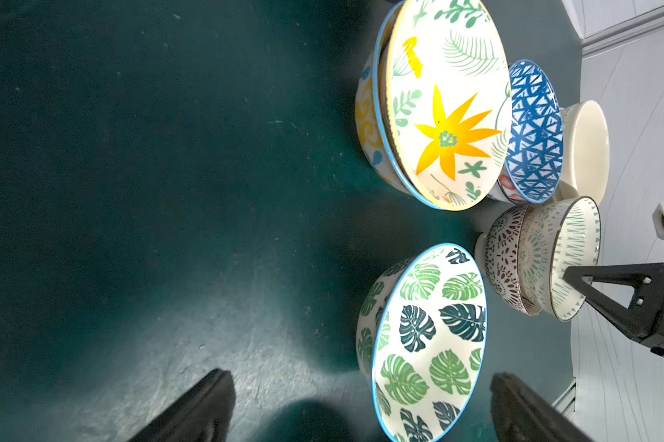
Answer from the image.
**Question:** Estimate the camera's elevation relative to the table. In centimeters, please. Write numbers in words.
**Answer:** fifteen centimetres

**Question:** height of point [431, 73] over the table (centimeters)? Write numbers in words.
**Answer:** three centimetres

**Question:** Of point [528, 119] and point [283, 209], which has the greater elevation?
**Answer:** point [528, 119]

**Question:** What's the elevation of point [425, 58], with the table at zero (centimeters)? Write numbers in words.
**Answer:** four centimetres

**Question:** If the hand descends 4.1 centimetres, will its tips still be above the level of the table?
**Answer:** yep

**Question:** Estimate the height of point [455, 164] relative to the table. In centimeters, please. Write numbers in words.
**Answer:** four centimetres

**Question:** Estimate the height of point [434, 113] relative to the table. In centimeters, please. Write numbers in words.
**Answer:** three centimetres

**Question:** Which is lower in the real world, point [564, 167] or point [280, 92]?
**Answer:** point [280, 92]

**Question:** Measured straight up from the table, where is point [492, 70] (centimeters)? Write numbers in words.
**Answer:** six centimetres

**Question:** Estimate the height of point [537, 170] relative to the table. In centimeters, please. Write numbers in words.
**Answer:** six centimetres

